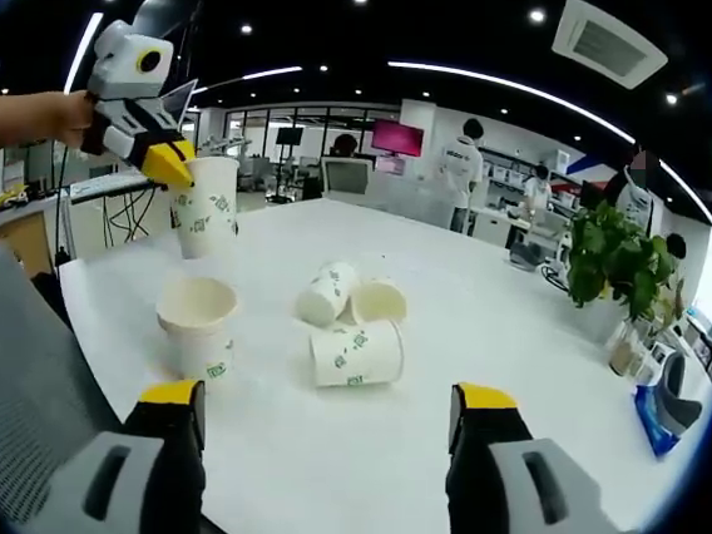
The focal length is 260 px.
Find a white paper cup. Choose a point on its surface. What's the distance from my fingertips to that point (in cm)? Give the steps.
Where the fingertips would meet: at (347, 366), depth ≈ 12.8 cm
White paper cup: at (376, 300), depth ≈ 34.2 cm
Ahead = object depth - fingertip depth = 34.2 - 12.8 = 21.4 cm
Right of the fingertips ≈ 5.6 cm
Down from the fingertips ≈ -0.1 cm
Straight-line distance = √(ahead² + right² + down²) = √(21.4² + 5.6² + (-0.1)²) = 22.1 cm
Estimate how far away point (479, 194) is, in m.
2.515
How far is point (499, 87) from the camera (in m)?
2.925
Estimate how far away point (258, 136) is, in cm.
510.3
